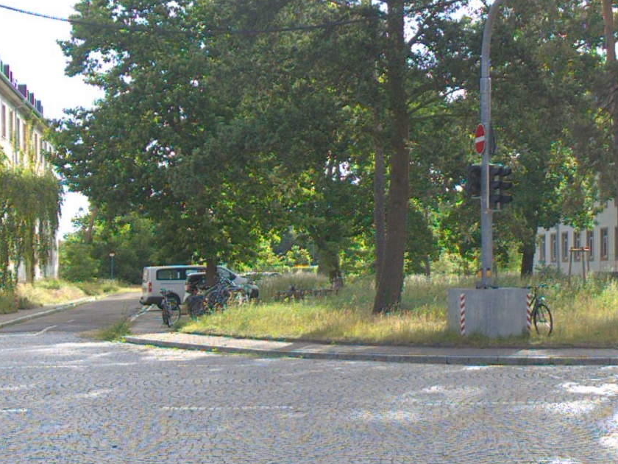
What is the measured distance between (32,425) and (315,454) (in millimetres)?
3377

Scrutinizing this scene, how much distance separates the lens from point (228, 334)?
27.3m

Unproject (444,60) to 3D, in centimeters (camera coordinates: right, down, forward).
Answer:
(309, -373, 2734)

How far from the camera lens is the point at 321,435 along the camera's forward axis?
442 inches

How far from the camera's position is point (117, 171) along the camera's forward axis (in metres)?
42.6

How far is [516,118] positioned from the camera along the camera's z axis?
32.3 m

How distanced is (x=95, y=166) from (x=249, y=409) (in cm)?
3001

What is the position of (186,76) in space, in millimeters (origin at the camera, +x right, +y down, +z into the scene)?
(-4242, -5101, 41304)

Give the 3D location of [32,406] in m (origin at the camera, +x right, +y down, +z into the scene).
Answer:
(-3.20, 1.92, 13.72)

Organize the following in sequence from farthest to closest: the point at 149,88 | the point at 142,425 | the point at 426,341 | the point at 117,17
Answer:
the point at 117,17 > the point at 149,88 > the point at 426,341 > the point at 142,425

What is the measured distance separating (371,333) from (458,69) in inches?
320

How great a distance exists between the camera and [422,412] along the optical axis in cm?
1300

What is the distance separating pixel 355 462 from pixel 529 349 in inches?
524

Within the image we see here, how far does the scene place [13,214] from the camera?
2091 inches

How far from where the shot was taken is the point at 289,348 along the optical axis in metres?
23.9

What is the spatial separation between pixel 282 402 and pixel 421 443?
369cm

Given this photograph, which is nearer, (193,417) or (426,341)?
(193,417)

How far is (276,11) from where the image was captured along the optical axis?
29.8 m

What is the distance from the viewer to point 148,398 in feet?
48.0

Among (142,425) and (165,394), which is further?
(165,394)

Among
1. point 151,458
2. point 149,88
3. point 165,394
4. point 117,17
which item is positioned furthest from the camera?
point 117,17

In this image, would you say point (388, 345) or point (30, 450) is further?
point (388, 345)

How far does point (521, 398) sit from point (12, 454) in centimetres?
649
